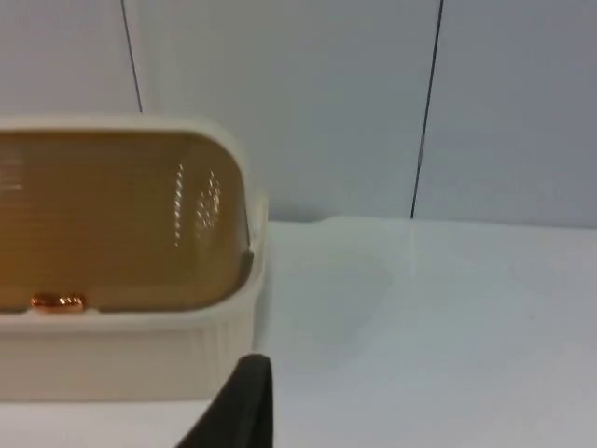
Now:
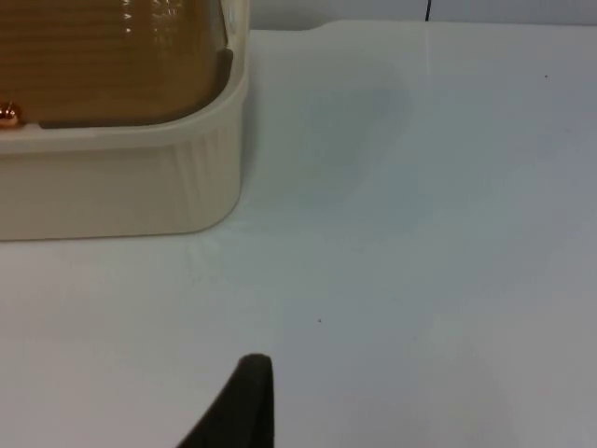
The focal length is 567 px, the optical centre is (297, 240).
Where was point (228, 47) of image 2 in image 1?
[250, 248]
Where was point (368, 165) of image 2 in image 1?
[363, 341]
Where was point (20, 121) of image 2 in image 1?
[84, 307]
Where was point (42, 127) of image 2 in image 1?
[100, 311]
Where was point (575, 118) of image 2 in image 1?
[539, 306]
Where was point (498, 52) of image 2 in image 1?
[473, 247]
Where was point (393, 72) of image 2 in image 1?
[384, 260]
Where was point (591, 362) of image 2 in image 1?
out of view
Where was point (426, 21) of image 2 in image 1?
[411, 218]
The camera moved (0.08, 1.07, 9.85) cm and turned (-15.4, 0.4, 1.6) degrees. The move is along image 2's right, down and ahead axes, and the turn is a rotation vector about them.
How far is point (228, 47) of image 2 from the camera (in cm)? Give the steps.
In image 1: (250, 248)
Lens distortion: small
Without the rotation = (250, 248) rotated by (15.4, -0.4, -1.6) degrees = (242, 94)
Disparity in y = 94 − 47 = 47 px
Pixels from centre = 94 − 240 = -146 px
Depth = (focal length × move down − pixels from centre × move ahead) ÷ disparity = (567 × 1.07 − (-146) × 9.85) ÷ 47 = (606.69 − (-1438.1)) ÷ 47 = 2044.79 ÷ 47 = 43.5 cm
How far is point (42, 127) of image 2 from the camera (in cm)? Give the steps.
In image 1: (100, 311)
Lens distortion: small
Without the rotation = (100, 311) rotated by (15.4, -0.4, -1.6) degrees = (95, 163)
Disparity in x = 95 − 42 = 53 px
Pixels from centre = 95 − 297 = -202 px
Depth = (focal length × move right − pixels from centre × move ahead) ÷ disparity = (567 × 0.08 − (-202) × 9.85) ÷ 53 = (45.36 − (-1989.7)) ÷ 53 = 2035.06 ÷ 53 = 38.4 cm
